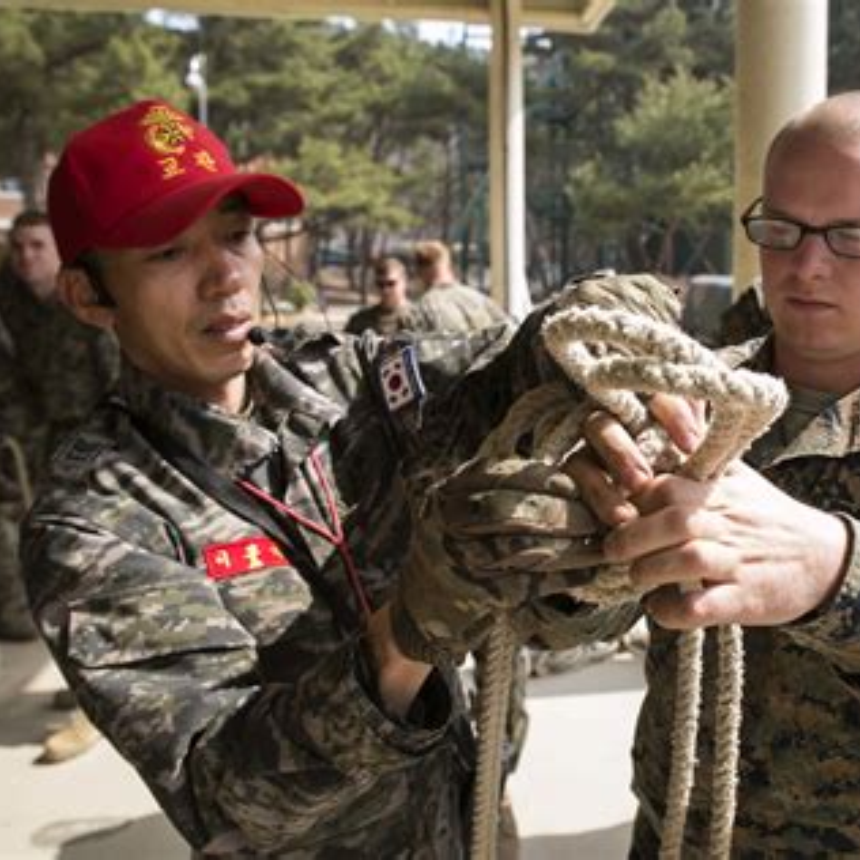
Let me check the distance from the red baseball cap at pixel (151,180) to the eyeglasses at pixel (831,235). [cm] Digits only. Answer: 57.1
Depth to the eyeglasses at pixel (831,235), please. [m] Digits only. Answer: 1.374
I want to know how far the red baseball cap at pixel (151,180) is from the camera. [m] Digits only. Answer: 1.357
